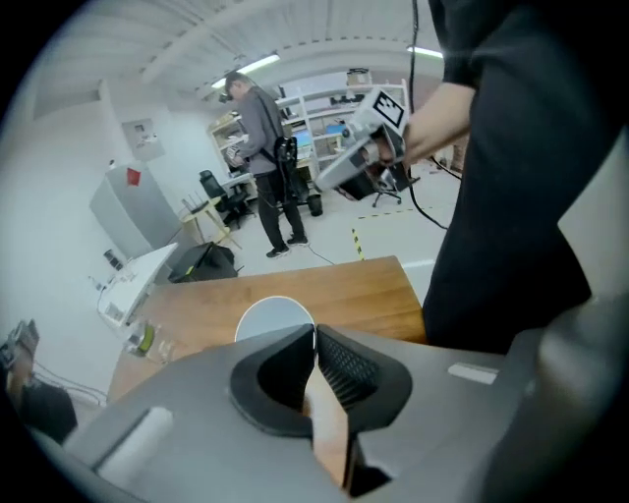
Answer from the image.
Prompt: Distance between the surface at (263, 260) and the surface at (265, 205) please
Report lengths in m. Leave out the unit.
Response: 0.66

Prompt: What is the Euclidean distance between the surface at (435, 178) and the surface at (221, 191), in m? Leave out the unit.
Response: 4.17

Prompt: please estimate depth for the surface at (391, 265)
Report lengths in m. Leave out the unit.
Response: 0.34

